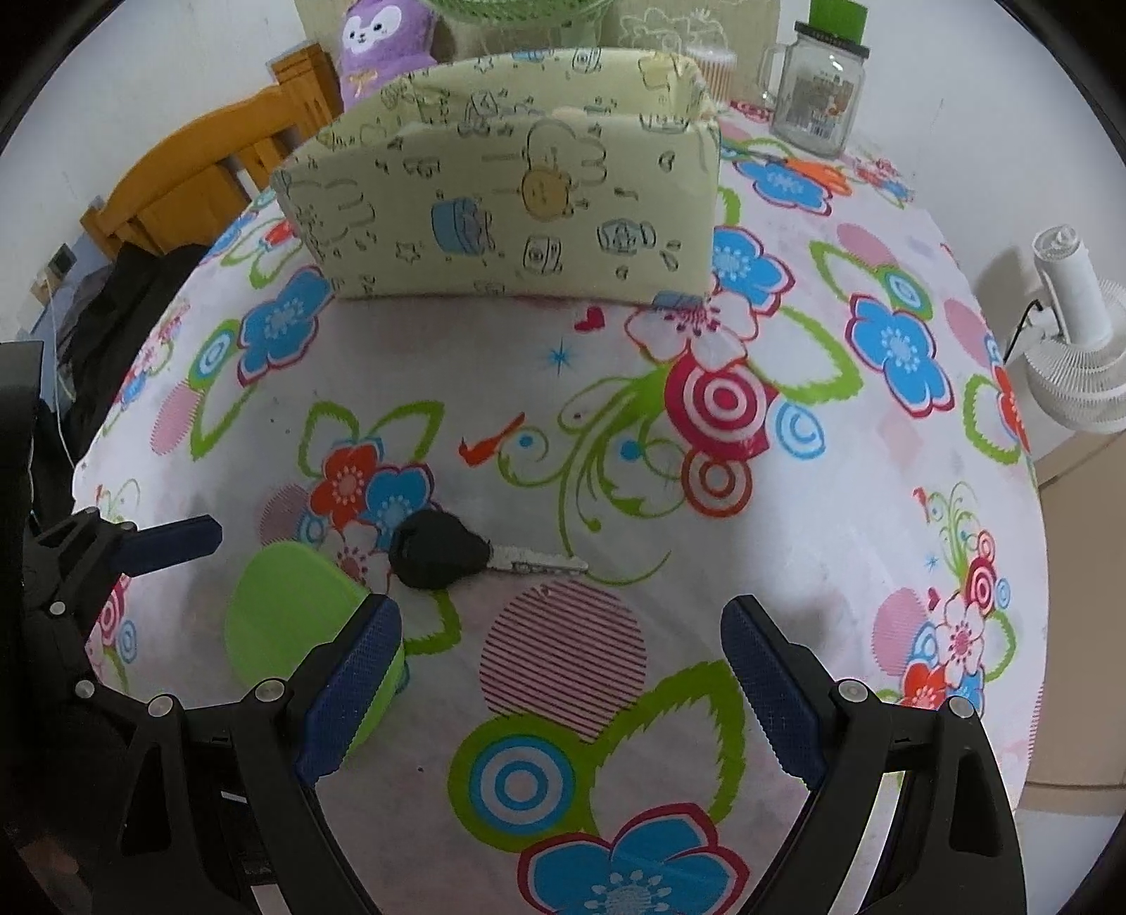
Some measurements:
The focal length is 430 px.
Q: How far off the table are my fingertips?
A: I'd estimate 2.1 cm.
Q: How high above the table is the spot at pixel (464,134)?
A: It's 9.5 cm up.
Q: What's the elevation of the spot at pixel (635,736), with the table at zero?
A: Its height is 0.0 cm.
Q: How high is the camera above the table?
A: It's 15.4 cm up.
